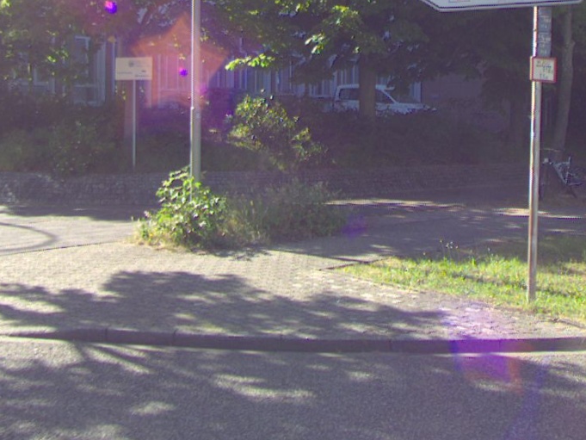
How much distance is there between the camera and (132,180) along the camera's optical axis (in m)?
15.2

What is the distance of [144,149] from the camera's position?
54.2 ft

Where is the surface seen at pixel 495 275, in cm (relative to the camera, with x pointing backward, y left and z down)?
(-837, -193, 50)

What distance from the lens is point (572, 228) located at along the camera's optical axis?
473 inches

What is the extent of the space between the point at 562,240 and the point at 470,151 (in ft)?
33.7

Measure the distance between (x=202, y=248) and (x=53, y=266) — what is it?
5.68ft

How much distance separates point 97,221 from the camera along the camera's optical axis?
12.4 metres

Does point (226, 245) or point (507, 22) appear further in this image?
point (507, 22)

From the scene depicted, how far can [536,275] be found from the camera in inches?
326

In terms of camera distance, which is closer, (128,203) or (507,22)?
(128,203)

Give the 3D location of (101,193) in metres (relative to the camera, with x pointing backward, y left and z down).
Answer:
(-14.96, 3.37, -0.46)

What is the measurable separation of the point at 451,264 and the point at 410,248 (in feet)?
4.52

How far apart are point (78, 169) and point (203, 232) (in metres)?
6.20

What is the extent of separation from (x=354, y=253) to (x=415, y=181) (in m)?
9.38

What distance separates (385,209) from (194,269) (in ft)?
19.8

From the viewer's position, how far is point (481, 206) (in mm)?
15140

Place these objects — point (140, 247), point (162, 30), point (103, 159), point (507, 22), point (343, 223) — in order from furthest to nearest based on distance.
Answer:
point (507, 22)
point (103, 159)
point (162, 30)
point (343, 223)
point (140, 247)

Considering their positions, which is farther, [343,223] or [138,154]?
[138,154]

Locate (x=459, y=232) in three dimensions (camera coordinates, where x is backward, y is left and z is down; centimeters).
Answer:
(-1133, -217, 15)

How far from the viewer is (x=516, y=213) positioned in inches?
553

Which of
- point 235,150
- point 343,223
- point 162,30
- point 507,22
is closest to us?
point 343,223

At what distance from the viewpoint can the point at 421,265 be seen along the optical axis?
8664 millimetres

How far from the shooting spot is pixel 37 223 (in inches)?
486
